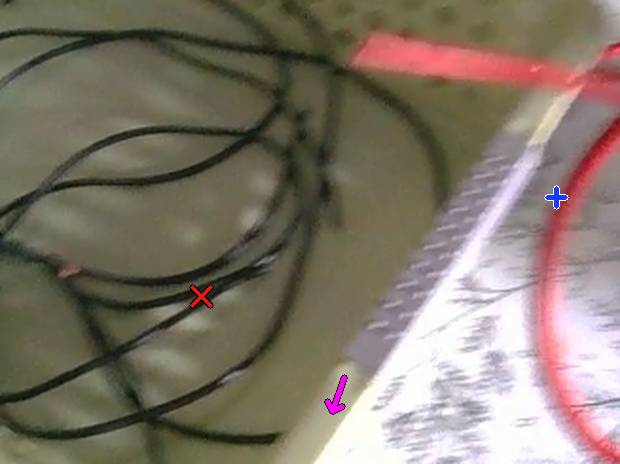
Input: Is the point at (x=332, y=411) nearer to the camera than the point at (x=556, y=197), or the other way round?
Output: The point at (x=332, y=411).
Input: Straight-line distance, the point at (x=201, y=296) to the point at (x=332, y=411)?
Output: Approx. 11.8 centimetres.
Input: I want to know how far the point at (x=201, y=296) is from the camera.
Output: Approx. 26.9 centimetres.
